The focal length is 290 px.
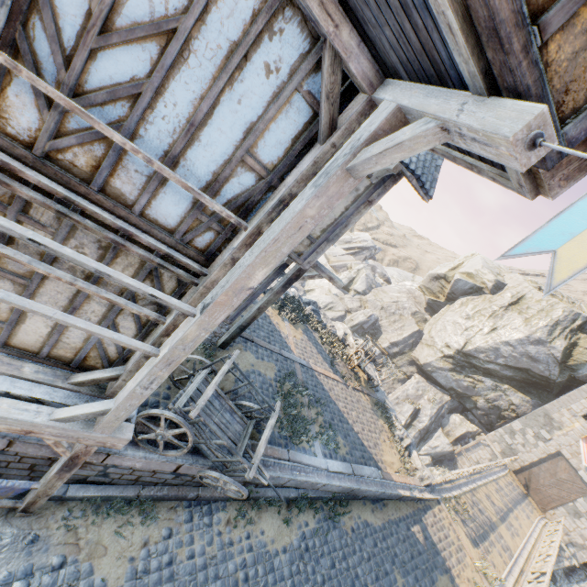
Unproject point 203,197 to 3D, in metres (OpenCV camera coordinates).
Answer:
(-1.00, -1.06, 3.24)

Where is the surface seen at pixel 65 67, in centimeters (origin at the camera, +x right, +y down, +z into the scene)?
(-199, -198, 257)

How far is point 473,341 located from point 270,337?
85.1 ft

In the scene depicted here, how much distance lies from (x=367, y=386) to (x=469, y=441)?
2054cm

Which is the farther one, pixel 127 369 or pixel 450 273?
pixel 450 273

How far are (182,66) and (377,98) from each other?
6.01 feet

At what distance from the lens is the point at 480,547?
12.4 metres

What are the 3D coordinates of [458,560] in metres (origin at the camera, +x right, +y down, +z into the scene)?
(6.17, 10.02, 11.00)

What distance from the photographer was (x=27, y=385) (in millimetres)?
4266

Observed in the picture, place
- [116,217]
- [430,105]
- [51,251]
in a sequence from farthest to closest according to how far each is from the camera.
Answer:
[116,217], [51,251], [430,105]

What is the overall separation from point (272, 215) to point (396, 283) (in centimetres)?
4146

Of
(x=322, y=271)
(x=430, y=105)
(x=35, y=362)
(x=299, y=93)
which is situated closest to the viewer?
(x=430, y=105)

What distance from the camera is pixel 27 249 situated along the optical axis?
3.50 metres

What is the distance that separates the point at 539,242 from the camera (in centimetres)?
126

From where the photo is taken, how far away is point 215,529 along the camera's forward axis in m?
7.37

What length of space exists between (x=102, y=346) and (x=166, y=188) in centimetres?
287

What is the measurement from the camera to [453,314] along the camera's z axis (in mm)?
33406

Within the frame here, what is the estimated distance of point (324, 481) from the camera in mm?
8508

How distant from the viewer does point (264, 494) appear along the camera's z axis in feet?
27.4

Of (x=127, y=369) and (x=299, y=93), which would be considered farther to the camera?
(x=127, y=369)

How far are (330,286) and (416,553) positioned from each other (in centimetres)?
3137

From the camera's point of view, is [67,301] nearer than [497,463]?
Yes

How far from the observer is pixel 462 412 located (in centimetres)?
3008
